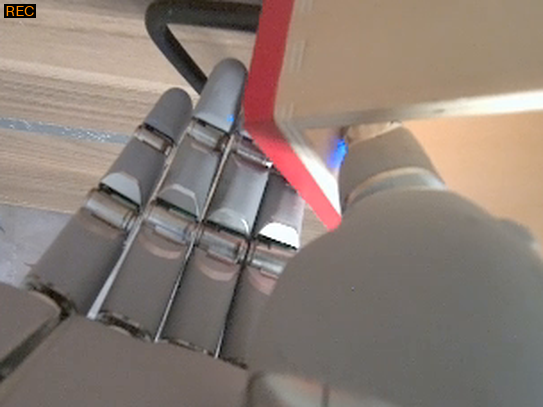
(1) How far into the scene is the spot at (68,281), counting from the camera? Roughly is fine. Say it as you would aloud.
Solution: eight centimetres
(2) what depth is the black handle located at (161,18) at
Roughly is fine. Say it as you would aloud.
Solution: eighteen centimetres
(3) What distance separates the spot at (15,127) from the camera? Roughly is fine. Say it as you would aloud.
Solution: thirty-two centimetres
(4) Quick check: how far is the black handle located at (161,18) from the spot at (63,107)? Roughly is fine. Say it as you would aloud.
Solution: fifteen centimetres
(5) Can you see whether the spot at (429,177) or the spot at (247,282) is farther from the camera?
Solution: the spot at (247,282)
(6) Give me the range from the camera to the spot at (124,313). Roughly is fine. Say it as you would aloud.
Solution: nine centimetres
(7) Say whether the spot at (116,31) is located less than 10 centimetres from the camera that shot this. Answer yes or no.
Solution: no
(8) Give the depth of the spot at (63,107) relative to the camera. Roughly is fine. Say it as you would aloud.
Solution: twenty-nine centimetres
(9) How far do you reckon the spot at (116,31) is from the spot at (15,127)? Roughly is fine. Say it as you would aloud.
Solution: seventeen centimetres
